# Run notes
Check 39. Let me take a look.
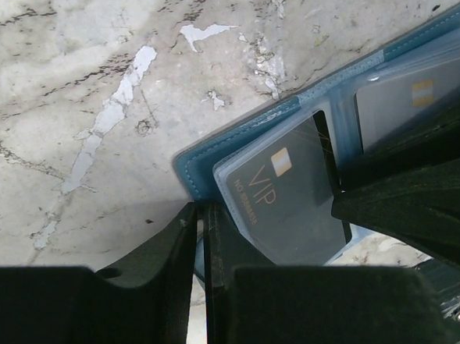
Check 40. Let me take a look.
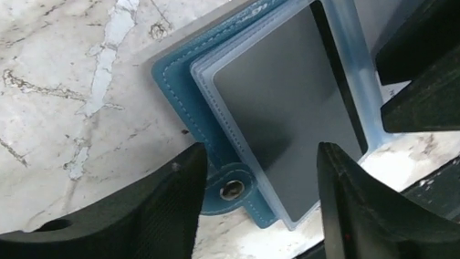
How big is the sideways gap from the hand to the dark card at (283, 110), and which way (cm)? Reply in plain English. Roughly 0.8 centimeters right for the dark card at (283, 110).
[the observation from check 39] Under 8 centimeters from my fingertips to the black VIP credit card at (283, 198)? Yes.
